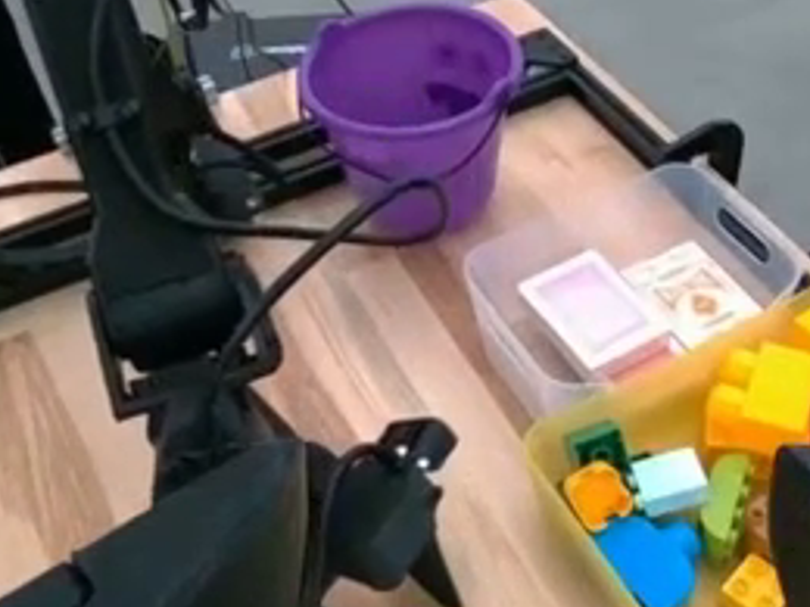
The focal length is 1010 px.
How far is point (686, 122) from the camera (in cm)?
229.6
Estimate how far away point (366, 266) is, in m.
0.799
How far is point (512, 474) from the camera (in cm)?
66.1
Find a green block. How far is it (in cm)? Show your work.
Position in the image: (727, 508)
Edges: (714, 564), (734, 454)
Size in the image = √((734 - 714)² + (564 - 454)²) = 112 px
Physical size ≈ 6.7 cm
Distance = focal length × physical size / size in the image = 1010 × 6.7 / 112 = 60.4 cm
